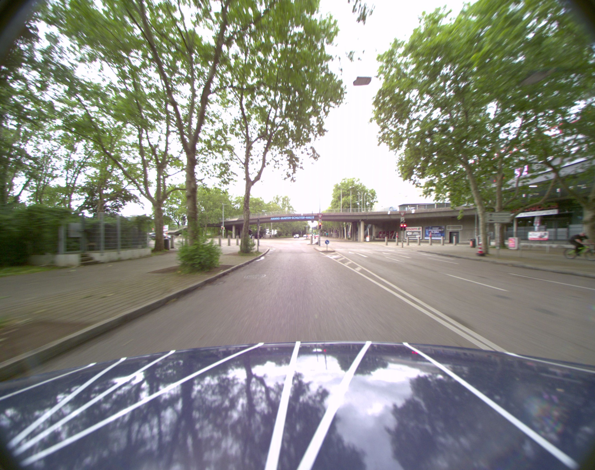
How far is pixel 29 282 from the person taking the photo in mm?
7296

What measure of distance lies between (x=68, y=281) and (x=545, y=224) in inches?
1772

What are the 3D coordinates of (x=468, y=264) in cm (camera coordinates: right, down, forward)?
(1104, 174, 1356)

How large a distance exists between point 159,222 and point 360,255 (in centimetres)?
1671

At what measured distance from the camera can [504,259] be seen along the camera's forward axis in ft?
48.6

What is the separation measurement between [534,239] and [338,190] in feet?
155

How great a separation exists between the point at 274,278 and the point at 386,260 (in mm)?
9565

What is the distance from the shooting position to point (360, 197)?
73.1 metres

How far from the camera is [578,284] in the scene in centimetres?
790

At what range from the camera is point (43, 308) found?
4814mm

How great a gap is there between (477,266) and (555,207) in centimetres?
2177

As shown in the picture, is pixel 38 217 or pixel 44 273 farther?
pixel 38 217

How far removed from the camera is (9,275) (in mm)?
8063

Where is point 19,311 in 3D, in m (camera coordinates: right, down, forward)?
(-6.16, 1.64, 4.61)

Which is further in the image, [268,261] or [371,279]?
[268,261]

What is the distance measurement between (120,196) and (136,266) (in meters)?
26.3

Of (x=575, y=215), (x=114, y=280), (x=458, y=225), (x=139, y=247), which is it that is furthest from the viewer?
(x=458, y=225)

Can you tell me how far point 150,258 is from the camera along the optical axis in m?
14.0

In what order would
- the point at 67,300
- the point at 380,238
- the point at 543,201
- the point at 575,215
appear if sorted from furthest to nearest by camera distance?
the point at 380,238 → the point at 575,215 → the point at 543,201 → the point at 67,300

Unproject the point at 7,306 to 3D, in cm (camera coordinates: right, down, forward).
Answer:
(-692, 163, 496)

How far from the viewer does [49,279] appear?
25.2ft

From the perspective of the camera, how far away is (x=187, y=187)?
9.02 meters
